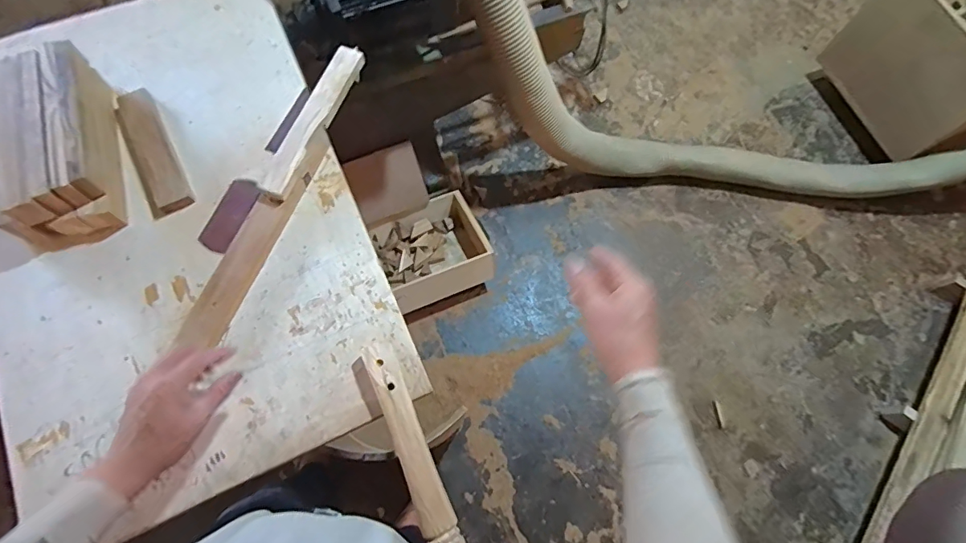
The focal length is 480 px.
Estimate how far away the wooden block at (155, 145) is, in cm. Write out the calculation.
Edges: (130, 92), (175, 211)
Actual size ≈ 19.6 cm
Apparent size = √((175 − 130)² + (211 − 92)²) = 127 px
Distance = focal length × actual size / apparent size = 480 × 19.6 / 127 = 74.1 cm
